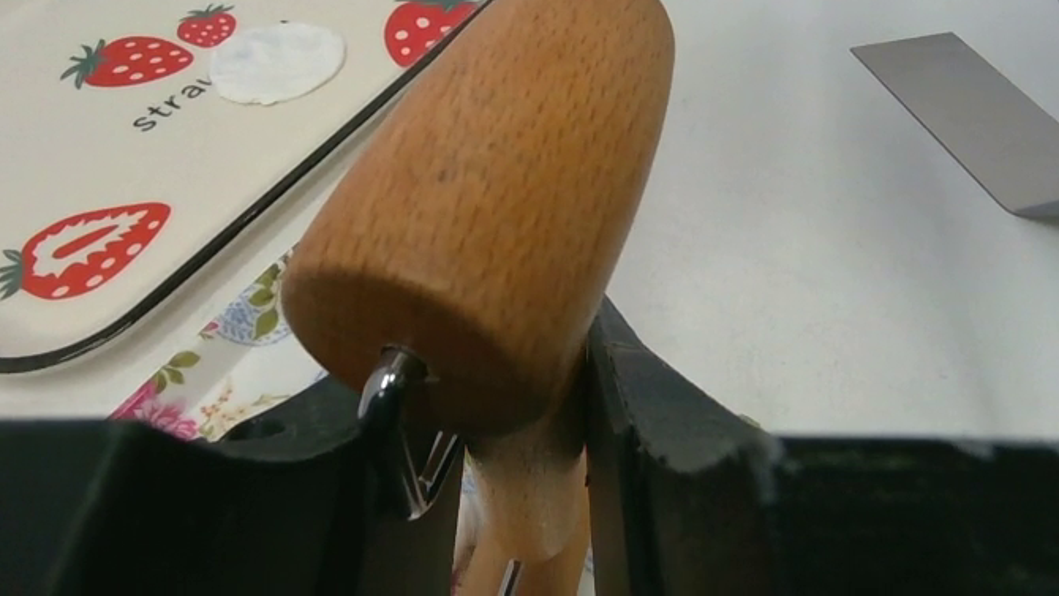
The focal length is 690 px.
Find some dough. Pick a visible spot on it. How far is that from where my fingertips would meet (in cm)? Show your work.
Where the fingertips would meet: at (525, 303), depth ≈ 14.9 cm
Dough: at (280, 59), depth ≈ 37.0 cm
Ahead = object depth - fingertip depth = 37.0 - 14.9 = 22.1 cm
Right of the fingertips ≈ -14.1 cm
Down from the fingertips ≈ -10.7 cm
Straight-line distance = √(ahead² + right² + down²) = √(22.1² + (-14.1)² + (-10.7)²) = 28.3 cm
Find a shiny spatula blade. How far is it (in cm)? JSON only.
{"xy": [1020, 154], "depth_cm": 34.1}
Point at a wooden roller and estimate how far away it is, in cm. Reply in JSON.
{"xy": [462, 244], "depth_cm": 6.2}
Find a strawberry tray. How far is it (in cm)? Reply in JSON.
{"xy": [81, 168], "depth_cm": 31.2}
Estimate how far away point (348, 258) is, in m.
0.06
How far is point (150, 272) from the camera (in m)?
0.28
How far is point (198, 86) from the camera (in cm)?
35.4
